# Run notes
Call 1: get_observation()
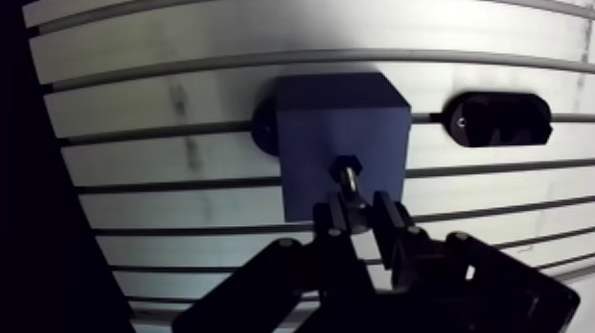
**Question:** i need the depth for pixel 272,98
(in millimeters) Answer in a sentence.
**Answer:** The camera depth at pixel 272,98 is 261 mm.

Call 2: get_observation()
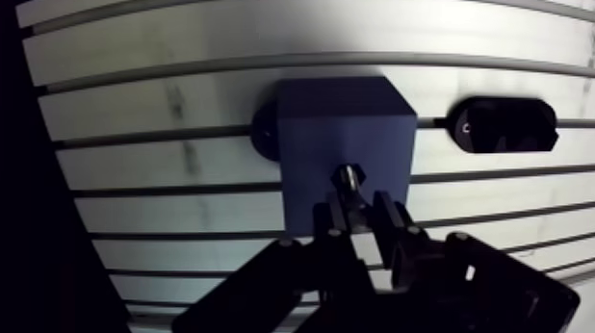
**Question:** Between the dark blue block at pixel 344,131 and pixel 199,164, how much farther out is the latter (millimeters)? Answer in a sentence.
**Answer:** Relative to the dark blue block at pixel 344,131, pixel 199,164 is further back by 88 mm.

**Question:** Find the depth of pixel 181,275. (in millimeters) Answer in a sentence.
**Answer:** Along the camera's viewing axis, pixel 181,275 is 347 mm out.

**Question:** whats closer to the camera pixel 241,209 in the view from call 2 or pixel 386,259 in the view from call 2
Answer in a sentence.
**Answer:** Of pixel 241,209 in the view from call 2 and pixel 386,259 in the view from call 2, nearest the camera position is pixel 386,259 in the view from call 2.

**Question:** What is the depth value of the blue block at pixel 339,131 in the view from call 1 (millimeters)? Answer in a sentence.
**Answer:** Seen from the camera, the blue block at pixel 339,131 in the view from call 1 lies at a depth of 202 mm.

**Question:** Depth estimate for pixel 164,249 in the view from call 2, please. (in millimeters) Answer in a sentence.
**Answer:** Pixel 164,249 in the view from call 2 is at a depth of 326 mm.

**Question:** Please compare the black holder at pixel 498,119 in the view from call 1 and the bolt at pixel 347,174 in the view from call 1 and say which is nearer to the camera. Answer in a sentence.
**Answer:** Between the black holder at pixel 498,119 in the view from call 1 and the bolt at pixel 347,174 in the view from call 1, the one that comes first in depth is the bolt.

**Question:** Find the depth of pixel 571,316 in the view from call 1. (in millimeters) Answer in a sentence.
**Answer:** The estimated depth of pixel 571,316 in the view from call 1 from the camera is 88 mm.

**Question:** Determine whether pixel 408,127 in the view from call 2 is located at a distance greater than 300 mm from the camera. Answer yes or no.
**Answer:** No

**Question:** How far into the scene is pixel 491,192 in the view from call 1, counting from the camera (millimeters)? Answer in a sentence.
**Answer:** The camera sees pixel 491,192 in the view from call 1 at a depth of 313 mm.

